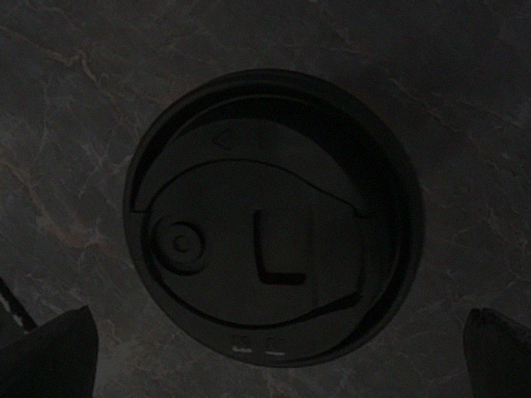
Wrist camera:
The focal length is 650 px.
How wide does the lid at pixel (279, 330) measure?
The lid at pixel (279, 330): about 83 millimetres.

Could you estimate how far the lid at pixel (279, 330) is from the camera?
It's roughly 183 millimetres from the lens.

